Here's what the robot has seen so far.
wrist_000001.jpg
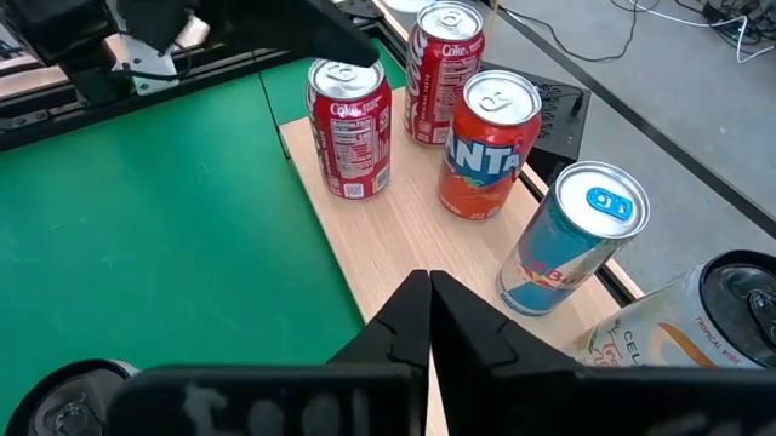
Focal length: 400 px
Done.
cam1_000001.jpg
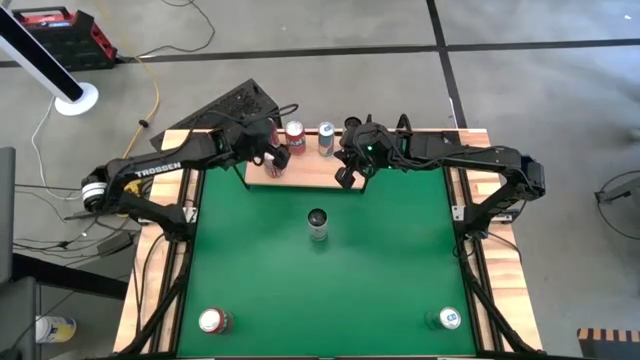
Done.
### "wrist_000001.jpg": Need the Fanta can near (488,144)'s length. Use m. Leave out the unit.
0.128

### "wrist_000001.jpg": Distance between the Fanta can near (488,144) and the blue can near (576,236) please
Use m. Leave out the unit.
0.090

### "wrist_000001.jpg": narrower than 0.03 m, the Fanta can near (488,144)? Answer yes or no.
No.

